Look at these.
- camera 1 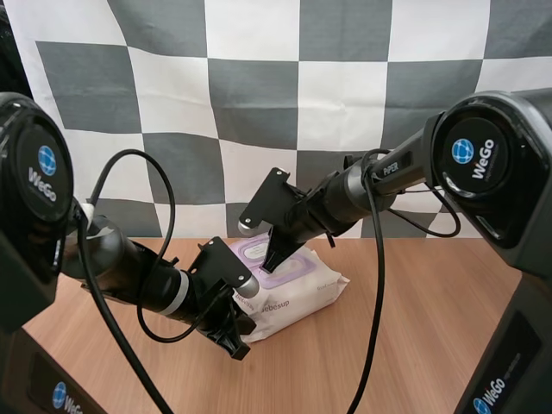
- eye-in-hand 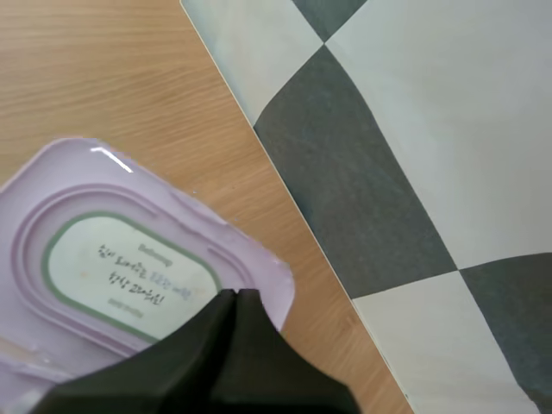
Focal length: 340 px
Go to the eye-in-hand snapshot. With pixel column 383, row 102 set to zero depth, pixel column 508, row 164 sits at -4.3 centimetres.
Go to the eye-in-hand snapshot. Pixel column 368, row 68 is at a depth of 18.6 centimetres.
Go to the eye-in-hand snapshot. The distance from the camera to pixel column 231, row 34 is 25.0 centimetres.
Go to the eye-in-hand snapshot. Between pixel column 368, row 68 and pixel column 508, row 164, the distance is 8.8 centimetres.
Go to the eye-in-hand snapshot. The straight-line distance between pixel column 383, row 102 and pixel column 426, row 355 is 16.5 centimetres.
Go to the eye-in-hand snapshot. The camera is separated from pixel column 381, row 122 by 19.2 centimetres.
